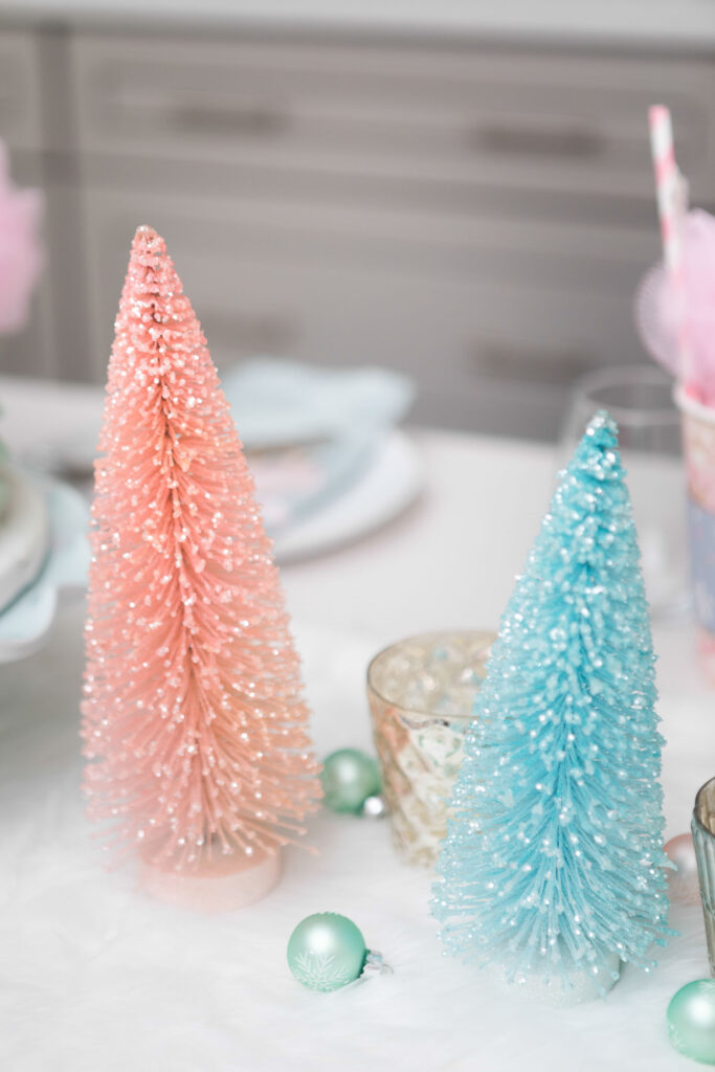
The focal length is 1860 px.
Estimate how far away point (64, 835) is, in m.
0.67
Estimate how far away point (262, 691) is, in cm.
61.8
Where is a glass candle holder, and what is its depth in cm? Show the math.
Position in the image: (423, 729)
Endpoints: (408, 862), (437, 632)
Span in the image = √((437 - 408)² + (862 - 632)²) = 232 px
Real span ≈ 8.0 cm
Distance from the camera = focal length × real span / span in the image = 1860 × 8.0 / 232 = 64.1 cm
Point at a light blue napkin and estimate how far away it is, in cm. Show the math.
Position in the image: (312, 426)
Endpoints: (250, 460), (412, 385)
Span in the image = √((412 - 250)² + (460 - 385)²) = 179 px
Real span ≈ 9.8 cm
Distance from the camera = focal length × real span / span in the image = 1860 × 9.8 / 179 = 101.8 cm
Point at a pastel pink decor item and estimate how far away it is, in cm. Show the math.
Position in the image: (188, 619)
Endpoints: (146, 227), (216, 902)
Span in the image = √((216 - 146)² + (902 - 227)²) = 679 px
Real span ≈ 22.5 cm
Distance from the camera = focal length × real span / span in the image = 1860 × 22.5 / 679 = 61.6 cm
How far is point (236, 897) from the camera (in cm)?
63.3
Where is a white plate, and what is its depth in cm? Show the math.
Position in the image: (359, 503)
Endpoints: (280, 563), (419, 456)
Span in the image = √((419 - 280)² + (563 - 456)²) = 175 px
Real span ≈ 8.7 cm
Distance from the camera = focal length × real span / span in the image = 1860 × 8.7 / 175 = 92.5 cm
